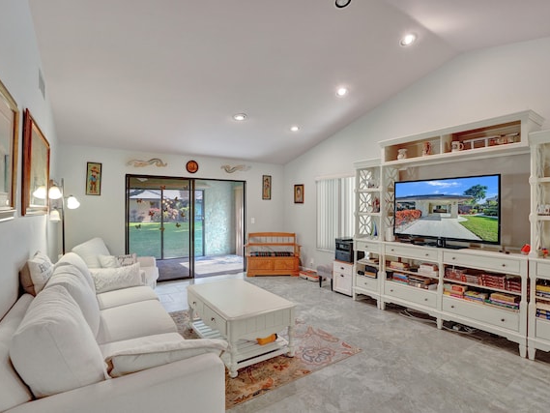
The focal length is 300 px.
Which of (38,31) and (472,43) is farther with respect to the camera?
(472,43)

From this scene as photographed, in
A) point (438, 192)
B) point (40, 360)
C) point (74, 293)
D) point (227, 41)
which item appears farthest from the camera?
point (438, 192)

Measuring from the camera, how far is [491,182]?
308 cm

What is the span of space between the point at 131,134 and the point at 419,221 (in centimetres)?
422

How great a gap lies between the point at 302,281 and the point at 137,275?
9.46ft

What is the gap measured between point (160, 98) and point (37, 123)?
1402 mm

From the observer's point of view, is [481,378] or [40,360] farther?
[481,378]

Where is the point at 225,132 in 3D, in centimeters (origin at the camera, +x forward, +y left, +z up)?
(475, 79, 119)

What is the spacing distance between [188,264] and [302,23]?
4.54 meters

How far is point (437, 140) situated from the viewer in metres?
3.70

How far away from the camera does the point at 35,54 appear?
242 cm

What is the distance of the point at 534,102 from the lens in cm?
302

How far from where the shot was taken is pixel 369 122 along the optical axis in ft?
15.2

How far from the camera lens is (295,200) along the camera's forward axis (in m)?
6.33

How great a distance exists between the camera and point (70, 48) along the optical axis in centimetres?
266

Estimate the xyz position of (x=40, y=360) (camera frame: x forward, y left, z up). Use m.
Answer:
(1.16, 0.92, -0.60)

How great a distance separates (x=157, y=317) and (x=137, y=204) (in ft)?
10.6

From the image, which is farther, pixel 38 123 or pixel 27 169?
pixel 38 123

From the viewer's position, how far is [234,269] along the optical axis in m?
6.18

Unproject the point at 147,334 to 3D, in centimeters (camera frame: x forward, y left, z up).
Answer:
(222, 95, -95)

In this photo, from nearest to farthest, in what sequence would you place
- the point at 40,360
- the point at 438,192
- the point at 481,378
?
the point at 40,360
the point at 481,378
the point at 438,192

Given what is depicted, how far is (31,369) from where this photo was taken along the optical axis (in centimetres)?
115

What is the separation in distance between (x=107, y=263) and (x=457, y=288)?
416 centimetres
